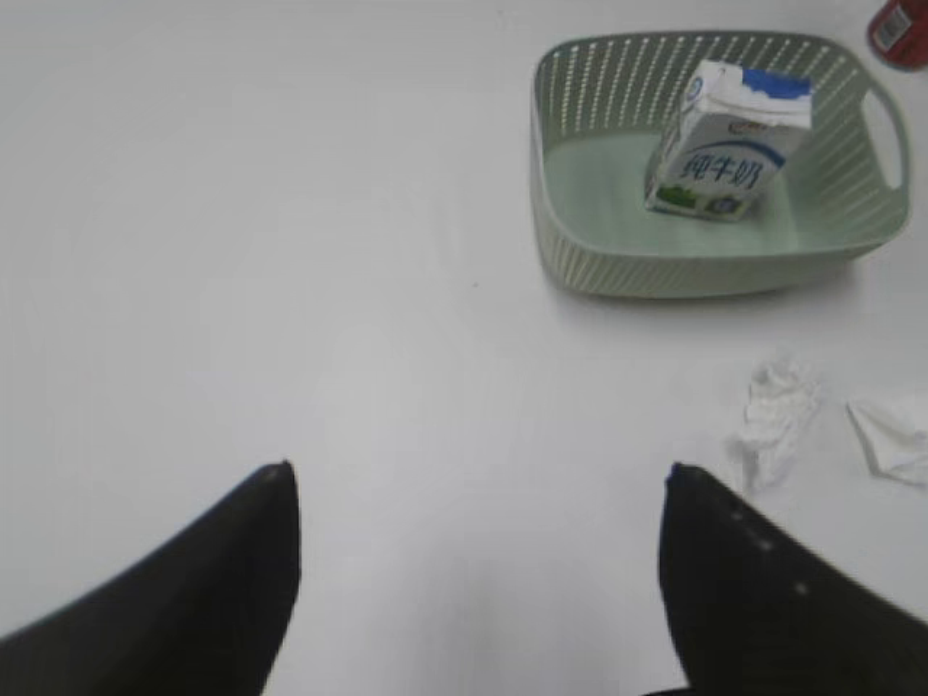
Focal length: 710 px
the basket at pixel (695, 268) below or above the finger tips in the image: above
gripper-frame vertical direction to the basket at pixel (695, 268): down
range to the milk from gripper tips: 36cm
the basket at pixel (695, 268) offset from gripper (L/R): right 12cm
